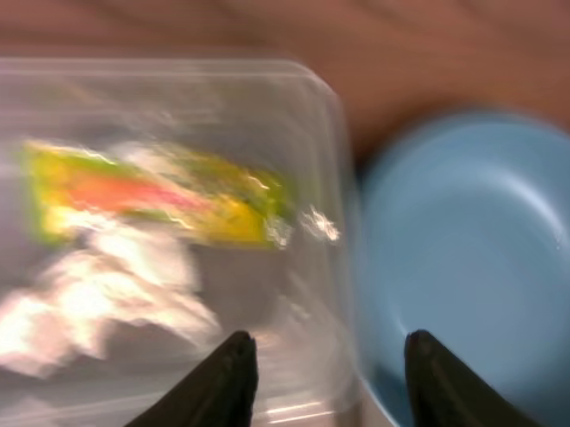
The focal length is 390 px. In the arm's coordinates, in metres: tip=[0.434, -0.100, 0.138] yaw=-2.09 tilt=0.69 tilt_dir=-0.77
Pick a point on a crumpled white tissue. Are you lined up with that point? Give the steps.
Crumpled white tissue: pixel (100, 295)
Spot straight below the gripper: (277, 317)
Error right in the image ≈ -0.094 m
Error up in the image ≈ 0.012 m
Image right, in the arm's axes = (cos(yaw), sin(yaw)) = (cos(-2.09), sin(-2.09)) = (-0.496, -0.868)
Image up, in the arm's axes = (-sin(yaw), cos(yaw)) = (0.868, -0.496)
Move = error right × image right + error up × image up = -0.094 × (-0.496, -0.868) + 0.012 × (0.868, -0.496) = (0.057, 0.076) m
Target = tip + move = (0.434, -0.100) + (0.057, 0.076) = (0.491, -0.024) m
Distance to move = √(0.057² + 0.076²) = 0.095 m
Lined up (within 0.02 m)? 0.095 ≥ 0.02, so no
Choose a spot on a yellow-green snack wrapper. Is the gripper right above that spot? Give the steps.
Yellow-green snack wrapper: pixel (158, 195)
Spot straight below the gripper: (277, 317)
Error right in the image ≈ -0.069 m
Error up in the image ≈ 0.066 m
Image right, in the arm's axes = (cos(yaw), sin(yaw)) = (cos(-2.09), sin(-2.09)) = (-0.496, -0.868)
Image up, in the arm's axes = (-sin(yaw), cos(yaw)) = (0.868, -0.496)
Move = error right × image right + error up × image up = -0.069 × (-0.496, -0.868) + 0.066 × (0.868, -0.496) = (0.092, 0.027) m
Target = tip + move = (0.434, -0.100) + (0.092, 0.027) = (0.526, -0.073) m
Distance to move = √(0.092² + 0.027²) = 0.096 m
Lined up (within 0.02 m)? 0.096 ≥ 0.02, so no
